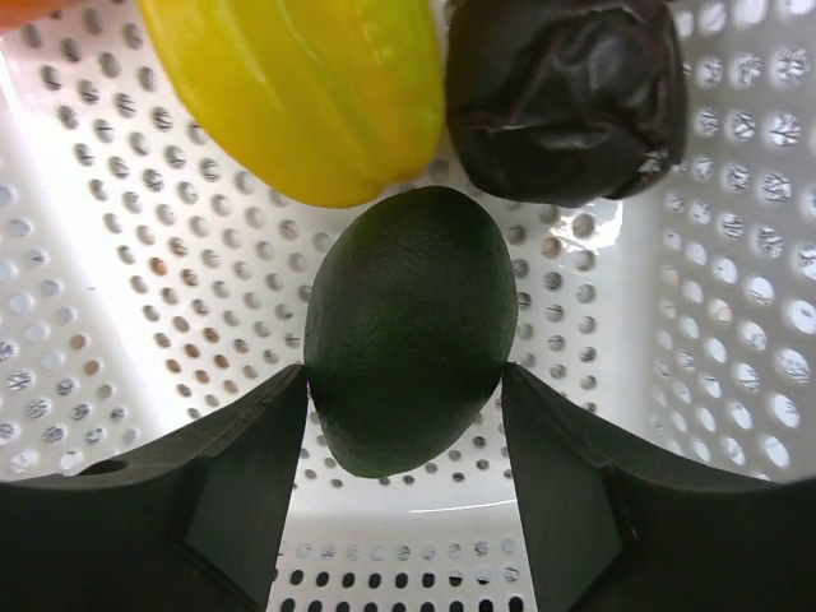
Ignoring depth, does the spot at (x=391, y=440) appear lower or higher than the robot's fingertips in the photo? lower
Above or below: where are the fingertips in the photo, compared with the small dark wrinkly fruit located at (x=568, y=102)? below
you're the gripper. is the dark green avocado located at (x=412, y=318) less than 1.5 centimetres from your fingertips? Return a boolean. false
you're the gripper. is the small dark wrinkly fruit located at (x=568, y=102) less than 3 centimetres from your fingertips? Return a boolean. false
